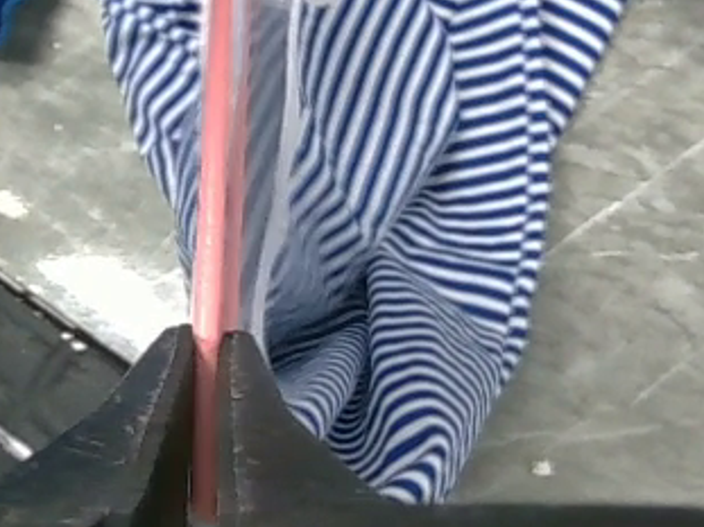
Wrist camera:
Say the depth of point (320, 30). Estimated at 0.402 m.
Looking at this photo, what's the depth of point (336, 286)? That's 0.400 m.
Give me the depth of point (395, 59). Close to 0.408 m.
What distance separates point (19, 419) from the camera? 0.449 m from the camera.
